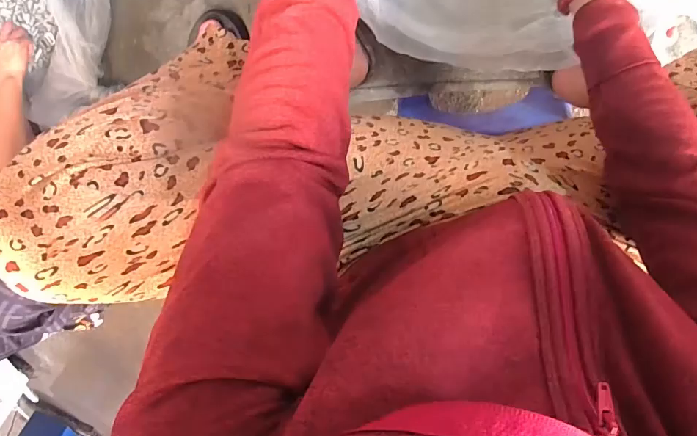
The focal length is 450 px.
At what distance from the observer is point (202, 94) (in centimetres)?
35.7

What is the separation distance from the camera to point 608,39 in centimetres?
27.5

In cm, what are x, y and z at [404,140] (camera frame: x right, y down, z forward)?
(5.1, -7.1, 40.9)

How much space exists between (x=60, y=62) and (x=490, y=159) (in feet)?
2.166

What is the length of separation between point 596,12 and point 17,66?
2.632 feet

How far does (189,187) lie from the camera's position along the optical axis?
0.312 m

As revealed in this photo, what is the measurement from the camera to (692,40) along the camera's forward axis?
1.333 ft

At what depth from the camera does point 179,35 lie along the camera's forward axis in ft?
1.938

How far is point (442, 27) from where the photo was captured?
0.422m

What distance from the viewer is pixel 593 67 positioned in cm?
29.7

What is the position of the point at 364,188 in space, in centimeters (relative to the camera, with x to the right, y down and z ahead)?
(1.3, -2.4, 36.9)

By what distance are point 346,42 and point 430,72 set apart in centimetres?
25.4

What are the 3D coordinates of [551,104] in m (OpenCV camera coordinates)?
(0.245, -0.133, 0.493)

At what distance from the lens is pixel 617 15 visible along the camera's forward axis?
272mm

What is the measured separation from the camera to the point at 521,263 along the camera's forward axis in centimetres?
21.1
